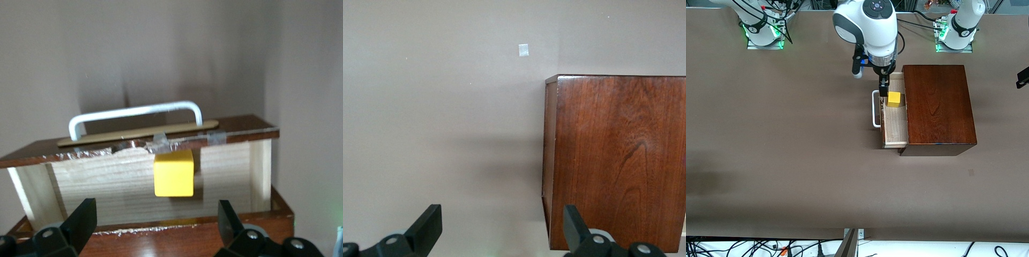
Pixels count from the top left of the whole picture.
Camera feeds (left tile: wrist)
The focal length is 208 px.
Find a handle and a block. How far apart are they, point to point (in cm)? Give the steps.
Handle: at (134, 112), depth ≈ 25.0 cm
Block: at (174, 172), depth ≈ 25.7 cm
Difference in the image plane ≈ 8.9 cm
Depth difference = 25.7 - 25.0 = 0.7 cm
Total distance = sqrt(difference in the image plane^2 + depth difference^2) = sqrt(8.9^2 + 0.7^2) = 8.9 cm
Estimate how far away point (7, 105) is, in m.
0.41
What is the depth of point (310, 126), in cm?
41.1
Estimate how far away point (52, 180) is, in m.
0.31
